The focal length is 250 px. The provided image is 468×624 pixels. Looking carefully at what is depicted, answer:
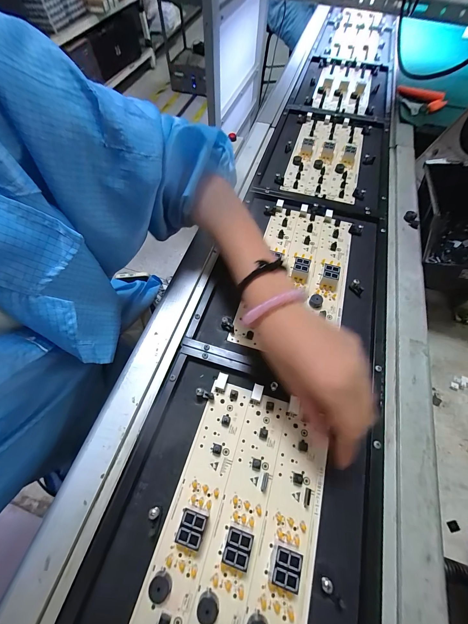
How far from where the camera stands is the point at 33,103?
0.17 m

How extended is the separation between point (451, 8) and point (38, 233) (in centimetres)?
101.9

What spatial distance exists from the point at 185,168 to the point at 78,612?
0.40 meters

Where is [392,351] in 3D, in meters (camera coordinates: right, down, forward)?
(0.193, 0.048, 0.308)

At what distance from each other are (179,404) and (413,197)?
0.51 m

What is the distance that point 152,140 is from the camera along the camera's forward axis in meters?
0.23

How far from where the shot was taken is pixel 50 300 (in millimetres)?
199

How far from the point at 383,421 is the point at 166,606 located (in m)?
0.25

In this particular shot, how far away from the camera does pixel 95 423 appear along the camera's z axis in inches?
10.14

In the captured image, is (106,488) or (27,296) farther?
(106,488)

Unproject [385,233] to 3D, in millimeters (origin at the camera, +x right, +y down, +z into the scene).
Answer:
(238, -123, 398)

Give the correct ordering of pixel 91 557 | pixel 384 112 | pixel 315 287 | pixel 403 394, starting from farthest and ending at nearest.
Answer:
pixel 384 112, pixel 315 287, pixel 403 394, pixel 91 557

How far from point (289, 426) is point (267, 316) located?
12.9cm

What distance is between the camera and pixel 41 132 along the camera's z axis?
18.0 centimetres

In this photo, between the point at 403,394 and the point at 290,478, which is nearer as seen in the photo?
the point at 290,478

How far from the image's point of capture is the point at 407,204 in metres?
0.43

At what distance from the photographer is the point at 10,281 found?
0.18 meters

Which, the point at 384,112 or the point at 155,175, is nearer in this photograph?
the point at 155,175

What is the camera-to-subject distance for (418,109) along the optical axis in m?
0.59

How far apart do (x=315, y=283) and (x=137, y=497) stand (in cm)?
32.0

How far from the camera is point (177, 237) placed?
4.392ft

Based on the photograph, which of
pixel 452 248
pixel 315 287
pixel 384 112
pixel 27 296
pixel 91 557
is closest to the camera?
pixel 27 296

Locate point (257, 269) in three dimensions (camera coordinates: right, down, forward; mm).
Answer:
(21, -38, 229)
